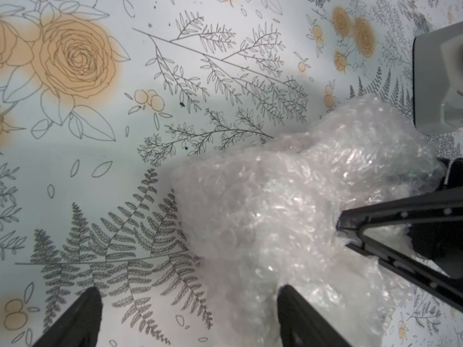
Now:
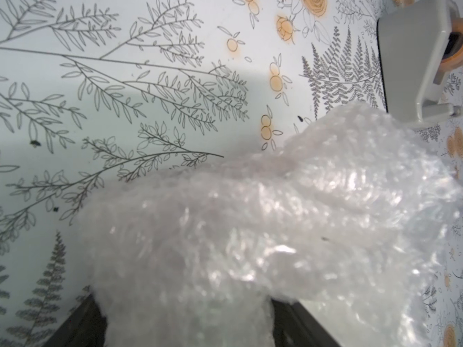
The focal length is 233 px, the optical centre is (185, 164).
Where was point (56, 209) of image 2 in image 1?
[186, 148]
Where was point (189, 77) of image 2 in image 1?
[271, 83]
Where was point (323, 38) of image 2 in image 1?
[368, 74]
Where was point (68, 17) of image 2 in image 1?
[209, 31]
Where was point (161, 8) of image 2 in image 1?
[261, 33]
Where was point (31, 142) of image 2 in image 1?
[180, 103]
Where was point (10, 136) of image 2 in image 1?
[171, 96]
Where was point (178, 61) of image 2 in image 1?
[266, 71]
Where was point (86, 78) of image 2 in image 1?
[212, 71]
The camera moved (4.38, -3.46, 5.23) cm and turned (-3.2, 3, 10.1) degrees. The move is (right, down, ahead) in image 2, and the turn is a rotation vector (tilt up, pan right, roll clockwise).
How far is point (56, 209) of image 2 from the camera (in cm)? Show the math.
Same point in image 1: (186, 148)
Lens distortion: small
Without the rotation = (186, 148) rotated by (3.2, -3, -10.1) degrees = (170, 136)
Shift in x = 170 − 56 = 114 px
Pixels from centre = 170 − 185 = -15 px
Depth = (focal length × move right − pixels from centre × move ahead) ÷ shift = (233 × 4.38 − (-15) × 5.23) ÷ 114 = (1020.54 − (-78.45)) ÷ 114 = 1098.99 ÷ 114 = 9.6 cm
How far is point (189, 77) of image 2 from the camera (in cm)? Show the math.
Same point in image 1: (271, 83)
Lens distortion: small, but non-square pixels can throw off triangulation
Depth by eye ≈ 13.2 cm
